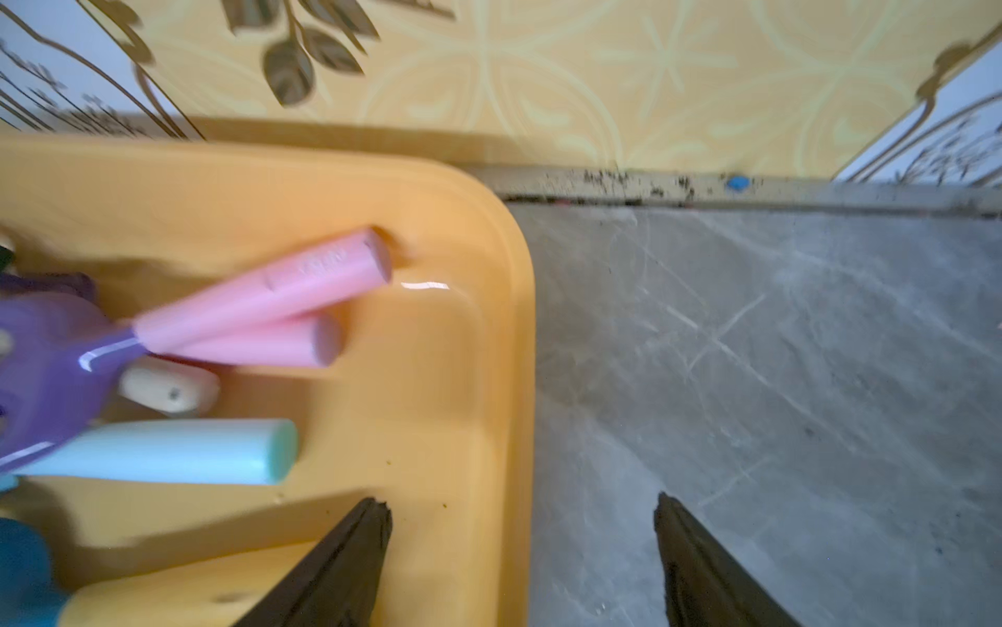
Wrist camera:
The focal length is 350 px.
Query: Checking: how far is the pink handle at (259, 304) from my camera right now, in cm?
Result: Approximately 15.9 cm
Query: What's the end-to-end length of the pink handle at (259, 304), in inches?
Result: Approximately 4.6 in
